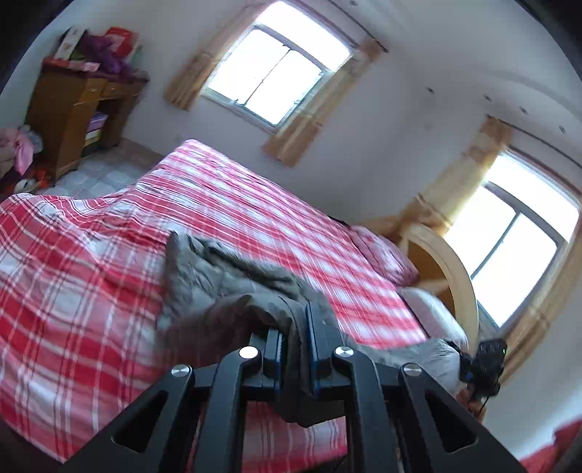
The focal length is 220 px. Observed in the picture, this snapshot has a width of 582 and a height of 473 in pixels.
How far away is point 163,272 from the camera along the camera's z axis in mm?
368

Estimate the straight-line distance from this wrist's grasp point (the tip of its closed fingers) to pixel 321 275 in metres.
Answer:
0.719

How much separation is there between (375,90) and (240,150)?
5.389 ft

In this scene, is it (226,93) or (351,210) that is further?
(351,210)

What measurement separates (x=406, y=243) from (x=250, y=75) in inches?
87.00

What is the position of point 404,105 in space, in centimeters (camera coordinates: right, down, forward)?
(133.3, -175.0, 205.8)

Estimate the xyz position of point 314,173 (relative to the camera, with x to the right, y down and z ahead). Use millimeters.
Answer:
(230, -860, 2410)

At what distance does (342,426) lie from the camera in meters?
0.333

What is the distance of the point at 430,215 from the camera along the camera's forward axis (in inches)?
66.12

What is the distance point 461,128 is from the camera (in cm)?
167.5

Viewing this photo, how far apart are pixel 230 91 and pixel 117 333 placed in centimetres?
232.6

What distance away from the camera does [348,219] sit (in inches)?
106.80

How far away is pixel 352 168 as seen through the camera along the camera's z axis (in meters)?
2.461

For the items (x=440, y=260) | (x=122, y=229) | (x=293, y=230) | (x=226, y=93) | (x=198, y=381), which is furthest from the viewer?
(x=226, y=93)

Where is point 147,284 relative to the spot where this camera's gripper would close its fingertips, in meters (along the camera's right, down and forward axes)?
(-0.253, 0.025, 0.196)

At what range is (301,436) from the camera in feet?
0.897

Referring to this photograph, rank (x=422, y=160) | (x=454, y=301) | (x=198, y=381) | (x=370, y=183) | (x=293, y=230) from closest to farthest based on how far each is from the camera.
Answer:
1. (x=198, y=381)
2. (x=293, y=230)
3. (x=454, y=301)
4. (x=422, y=160)
5. (x=370, y=183)

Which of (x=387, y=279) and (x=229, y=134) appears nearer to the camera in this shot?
(x=387, y=279)

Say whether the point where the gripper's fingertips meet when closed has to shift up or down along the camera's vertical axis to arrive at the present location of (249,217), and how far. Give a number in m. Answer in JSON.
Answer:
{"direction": "up", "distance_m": 0.163}

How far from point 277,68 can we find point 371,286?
7.203 feet

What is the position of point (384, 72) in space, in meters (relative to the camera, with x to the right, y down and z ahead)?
(1.013, -2.004, 1.784)

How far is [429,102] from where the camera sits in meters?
2.015

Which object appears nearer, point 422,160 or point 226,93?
point 226,93

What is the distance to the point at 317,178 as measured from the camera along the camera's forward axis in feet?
8.031

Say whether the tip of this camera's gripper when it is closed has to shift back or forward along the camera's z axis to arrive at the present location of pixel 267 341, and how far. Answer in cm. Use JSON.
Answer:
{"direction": "back", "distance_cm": 4.1}

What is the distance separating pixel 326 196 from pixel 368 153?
740mm

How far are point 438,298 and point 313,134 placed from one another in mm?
1899
